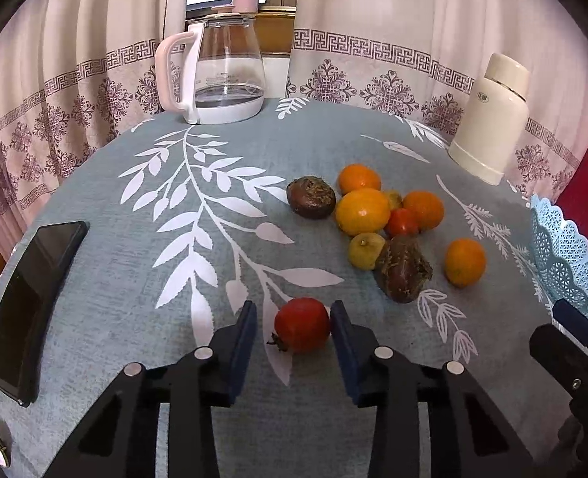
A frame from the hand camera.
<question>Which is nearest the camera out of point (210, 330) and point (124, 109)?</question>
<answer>Point (210, 330).</answer>
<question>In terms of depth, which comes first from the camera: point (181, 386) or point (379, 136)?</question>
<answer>Point (181, 386).</answer>
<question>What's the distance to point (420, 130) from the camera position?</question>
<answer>42.5 cm.</answer>
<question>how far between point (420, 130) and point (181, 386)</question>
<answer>54.9 cm.</answer>
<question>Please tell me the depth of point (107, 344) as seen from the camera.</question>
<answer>10.0 cm.</answer>
